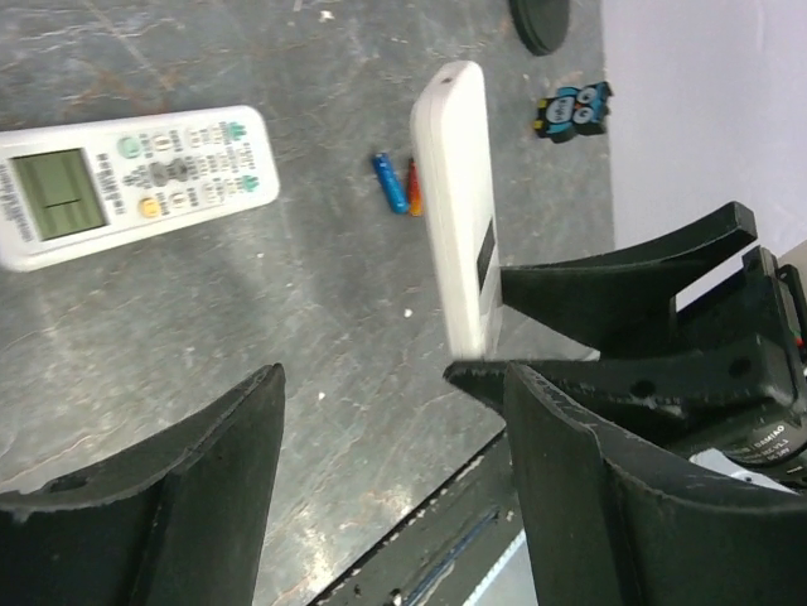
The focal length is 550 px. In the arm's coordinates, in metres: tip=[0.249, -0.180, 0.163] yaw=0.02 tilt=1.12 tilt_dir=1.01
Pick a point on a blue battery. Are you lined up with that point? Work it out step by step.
Blue battery: at (383, 169)
Spot straight below the gripper: (141, 341)
Error right in the image ~ 0.160 m
Error up in the image ~ 0.107 m
Image right, in the arm's axes = (cos(yaw), sin(yaw)) = (cos(0.02), sin(0.02)) = (1.000, 0.020)
Image up, in the arm's axes = (-sin(yaw), cos(yaw)) = (-0.020, 1.000)
Move = error right * image right + error up * image up = 0.160 * (1.000, 0.020) + 0.107 * (-0.020, 1.000) = (0.158, 0.110) m
Goal = tip + move = (0.249, -0.180) + (0.158, 0.110) = (0.407, -0.070) m
Length of the move = sqrt(0.158**2 + 0.110**2) = 0.193 m
Lined up (within 0.02 m)? 0.193 >= 0.02, so no
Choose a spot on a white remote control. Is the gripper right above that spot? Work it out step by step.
White remote control: at (72, 190)
Spot straight below the gripper: (141, 341)
Error right in the image ~ -0.036 m
Error up in the image ~ 0.063 m
Image right, in the arm's axes = (cos(yaw), sin(yaw)) = (cos(0.02), sin(0.02)) = (1.000, 0.020)
Image up, in the arm's axes = (-sin(yaw), cos(yaw)) = (-0.020, 1.000)
Move = error right * image right + error up * image up = -0.036 * (1.000, 0.020) + 0.063 * (-0.020, 1.000) = (-0.037, 0.062) m
Goal = tip + move = (0.249, -0.180) + (-0.037, 0.062) = (0.212, -0.118) m
Length of the move = sqrt((-0.037)**2 + 0.062**2) = 0.072 m
Lined up (within 0.02 m)? 0.072 >= 0.02, so no
